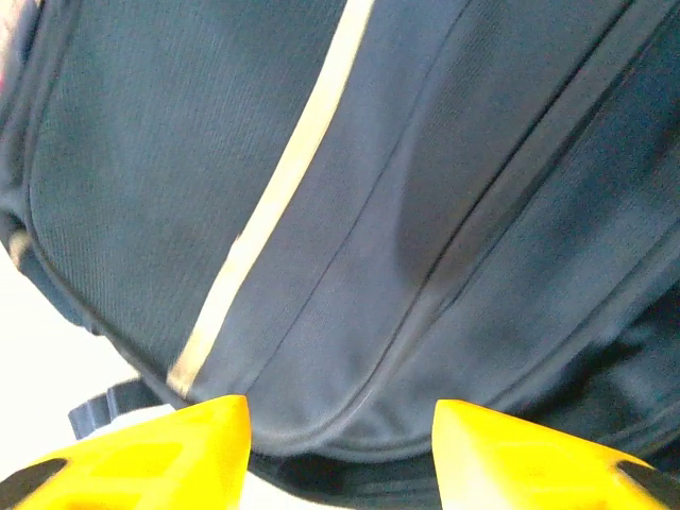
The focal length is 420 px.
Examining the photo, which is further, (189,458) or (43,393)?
(43,393)

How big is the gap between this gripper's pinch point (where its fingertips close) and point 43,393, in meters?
0.328

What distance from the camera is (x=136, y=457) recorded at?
0.233ft

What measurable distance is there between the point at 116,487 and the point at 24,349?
344 millimetres

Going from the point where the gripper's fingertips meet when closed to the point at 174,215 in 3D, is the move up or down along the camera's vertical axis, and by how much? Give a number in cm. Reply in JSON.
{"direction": "up", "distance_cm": 5.2}

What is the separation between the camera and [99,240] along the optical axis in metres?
0.165

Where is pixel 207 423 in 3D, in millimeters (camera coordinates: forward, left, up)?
(77, 24, -30)

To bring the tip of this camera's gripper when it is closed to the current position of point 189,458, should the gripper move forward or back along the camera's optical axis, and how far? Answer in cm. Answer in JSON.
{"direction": "back", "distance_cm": 2.9}

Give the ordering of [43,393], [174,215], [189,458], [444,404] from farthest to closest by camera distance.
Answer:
1. [43,393]
2. [174,215]
3. [444,404]
4. [189,458]

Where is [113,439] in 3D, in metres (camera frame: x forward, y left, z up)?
(0.070, 0.038, -0.031)

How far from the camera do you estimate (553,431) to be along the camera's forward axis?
2.89 inches

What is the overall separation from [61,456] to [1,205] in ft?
0.530

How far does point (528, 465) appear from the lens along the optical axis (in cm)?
7.0

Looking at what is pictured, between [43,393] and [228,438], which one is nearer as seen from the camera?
[228,438]

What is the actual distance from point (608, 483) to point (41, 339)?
371mm

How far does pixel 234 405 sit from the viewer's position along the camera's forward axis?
0.084 metres

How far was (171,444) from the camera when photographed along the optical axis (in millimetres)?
70

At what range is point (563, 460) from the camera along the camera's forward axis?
0.067 m

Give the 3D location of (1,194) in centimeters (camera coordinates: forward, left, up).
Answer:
(17.6, 14.4, 2.7)

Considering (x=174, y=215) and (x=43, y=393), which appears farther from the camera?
(x=43, y=393)

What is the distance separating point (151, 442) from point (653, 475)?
0.257 feet

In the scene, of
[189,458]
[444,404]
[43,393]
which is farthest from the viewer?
[43,393]

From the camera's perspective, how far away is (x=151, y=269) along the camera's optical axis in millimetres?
157

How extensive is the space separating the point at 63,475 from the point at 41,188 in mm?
148

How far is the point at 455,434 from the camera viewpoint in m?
0.077

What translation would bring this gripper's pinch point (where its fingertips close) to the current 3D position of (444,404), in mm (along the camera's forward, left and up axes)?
(-8, -21, 6)
